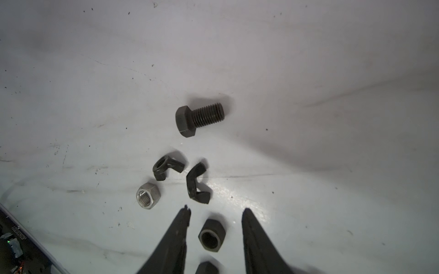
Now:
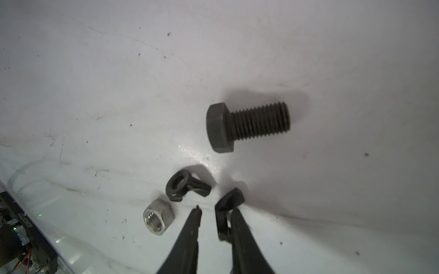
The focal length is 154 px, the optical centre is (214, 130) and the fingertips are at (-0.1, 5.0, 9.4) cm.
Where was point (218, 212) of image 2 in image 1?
[189, 180]
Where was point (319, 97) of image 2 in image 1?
[240, 99]
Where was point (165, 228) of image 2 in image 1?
[153, 204]
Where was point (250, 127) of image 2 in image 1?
[201, 119]
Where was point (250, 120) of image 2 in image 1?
[201, 115]
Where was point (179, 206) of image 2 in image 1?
[163, 185]
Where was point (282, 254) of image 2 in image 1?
[233, 205]
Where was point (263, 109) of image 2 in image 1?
[208, 107]
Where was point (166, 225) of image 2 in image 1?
[154, 200]
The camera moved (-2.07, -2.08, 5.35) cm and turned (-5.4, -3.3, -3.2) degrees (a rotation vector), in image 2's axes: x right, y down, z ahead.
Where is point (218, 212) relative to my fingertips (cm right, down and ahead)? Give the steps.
In image 1: (189, 180)
Lens distortion: small
Corrected for the turn = (189, 180) rotated by (5.4, 3.3, 3.2) degrees = (196, 163)
Disparity in y = 163 - 212 = -49 px
Pixels from centre = 163 - 130 = 33 px
Depth = (focal length * move down - pixels from centre * move ahead) / disparity = (154 * (-2.08) - 33 * 5.35) / (-49) = (-320.32 - 176.55) / (-49) = -496.87 / (-49) = 10.1 cm
Right of the camera ≈ 0.3 cm
Down from the camera ≈ 5.1 cm
Offset = (right, down, depth) - fingertips = (0.3, 5.1, 10.1) - (-0.1, 5.0, 9.4) = (0.4, 0.1, 0.7) cm
Between the fingers? maybe
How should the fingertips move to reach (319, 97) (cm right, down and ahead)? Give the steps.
In image 1: (240, 99)
Lens distortion: small
Corrected for the turn = (240, 99) rotated by (5.4, 3.3, 3.2) degrees = (252, 85)
Disparity in x = 252 - 319 = -67 px
Pixels from centre = 252 - 214 = 38 px
Depth = (focal length * move right - pixels from centre * move ahead) / disparity = (154 * (-2.07) - 38 * 5.35) / (-67) = (-318.78 - 203.3) / (-67) = -522.08 / (-67) = 7.8 cm
Right of the camera ≈ 5.3 cm
Down from the camera ≈ -1.5 cm
Offset = (right, down, depth) - fingertips = (5.3, -1.5, 7.8) - (-0.1, 5.0, 9.4) = (5.4, -6.5, -1.6) cm
Between the fingers? no
